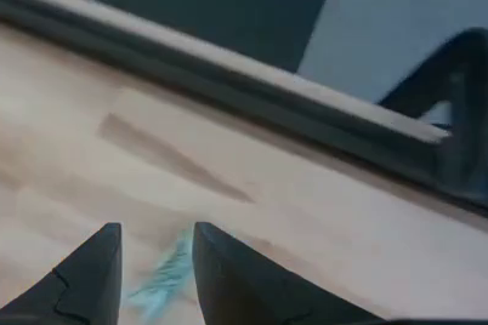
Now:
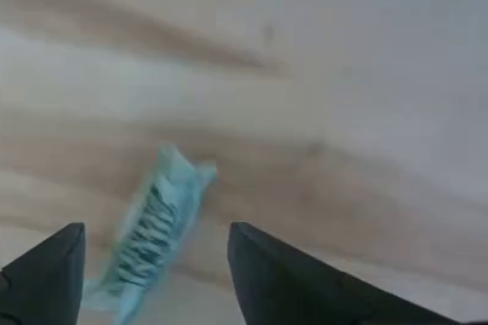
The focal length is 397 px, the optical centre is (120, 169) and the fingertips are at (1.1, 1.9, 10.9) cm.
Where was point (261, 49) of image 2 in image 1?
[248, 190]
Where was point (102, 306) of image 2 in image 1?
[141, 300]
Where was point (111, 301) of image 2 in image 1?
[147, 298]
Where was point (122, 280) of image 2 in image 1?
[156, 287]
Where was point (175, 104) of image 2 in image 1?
[199, 206]
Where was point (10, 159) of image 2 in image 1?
[98, 213]
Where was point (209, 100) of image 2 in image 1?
[217, 208]
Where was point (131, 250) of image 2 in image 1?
[161, 274]
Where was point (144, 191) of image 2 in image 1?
[173, 248]
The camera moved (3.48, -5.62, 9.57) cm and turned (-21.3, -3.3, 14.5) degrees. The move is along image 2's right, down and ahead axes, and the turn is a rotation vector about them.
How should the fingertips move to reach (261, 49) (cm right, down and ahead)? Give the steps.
Same point in image 1: (248, 190)
Lens distortion: small
With the camera's turn undone = (248, 190) rotated by (21.3, 3.3, -14.5) degrees = (265, -2)
Parallax in y = -2 - 49 = -51 px
Pixels from centre = -2 - 169 = -171 px
Depth = (focal length * move down - pixels from centre * move ahead) / parallax = (397 * (-5.62) - (-171) * 9.57) / (-51) = (-2231.14 - (-1636.47)) / (-51) = -594.67 / (-51) = 11.7 cm
Right of the camera = (x - centre x) * depth / focal length = (261 - 120) * 11.7 / 397 = 4.2 cm
Down from the camera = (y - centre y) * depth / focal length = (49 - 169) * 11.7 / 397 = -3.5 cm
Offset = (right, down, depth) - fingertips = (4.2, -3.5, 11.7) - (1.1, 1.9, 10.9) = (3.1, -5.4, 0.8) cm
Would closing now pinch that exact spot? no
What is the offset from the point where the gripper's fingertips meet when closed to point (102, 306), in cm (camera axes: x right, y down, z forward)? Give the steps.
Same point in image 1: (141, 300)
Lens distortion: small
With the camera's turn undone = (141, 300) rotated by (21.3, 3.3, -14.5) degrees = (175, 138)
Parallax in y = 138 - 306 = -168 px
Pixels from centre = 138 - 169 = -31 px
Depth = (focal length * move down - pixels from centre * move ahead) / parallax = (397 * (-5.62) - (-31) * 9.57) / (-168) = (-2231.14 - (-296.67)) / (-168) = -1934.47 / (-168) = 11.5 cm
Right of the camera = (x - centre x) * depth / focal length = (102 - 120) * 11.5 / 397 = -0.5 cm
Down from the camera = (y - centre y) * depth / focal length = (306 - 169) * 11.5 / 397 = 4.0 cm
Offset = (right, down, depth) - fingertips = (-0.5, 4.0, 11.5) - (1.1, 1.9, 10.9) = (-1.6, 2.1, 0.6) cm
Would closing now pinch that exact spot? no
